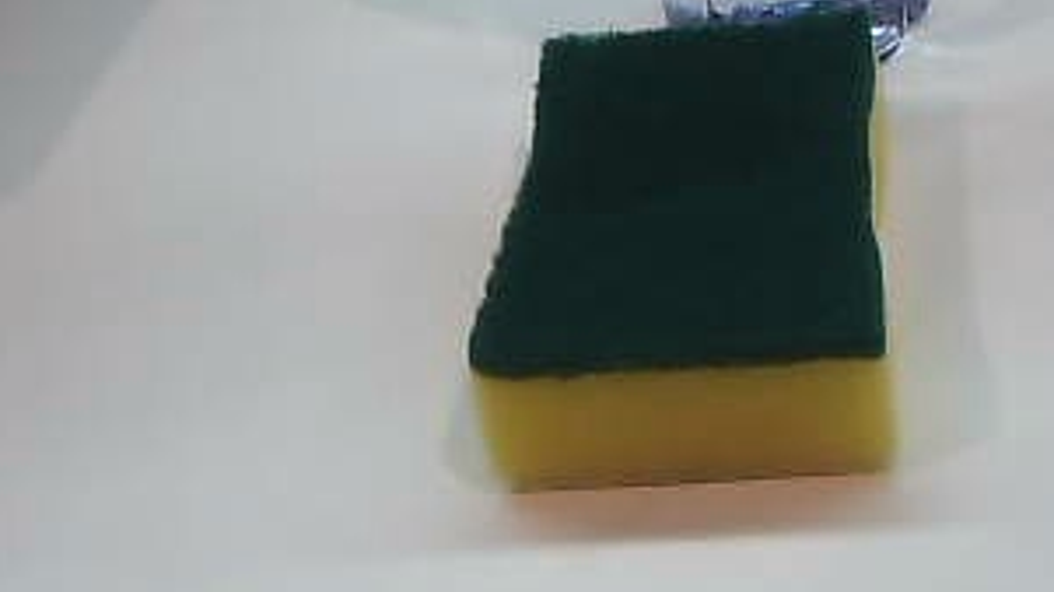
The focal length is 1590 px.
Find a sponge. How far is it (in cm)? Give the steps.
Position in the image: (677, 324)
Endpoints: (496, 261), (874, 240)
Apparent size = sqrt((874 - 496)**2 + (261 - 240)**2) = 379 px
Actual size ~ 6.6 cm
Depth = focal length * actual size / apparent size = 1590 * 6.6 / 379 = 27.7 cm
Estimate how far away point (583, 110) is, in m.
0.313
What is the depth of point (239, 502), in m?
0.289
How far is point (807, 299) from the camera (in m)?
0.260
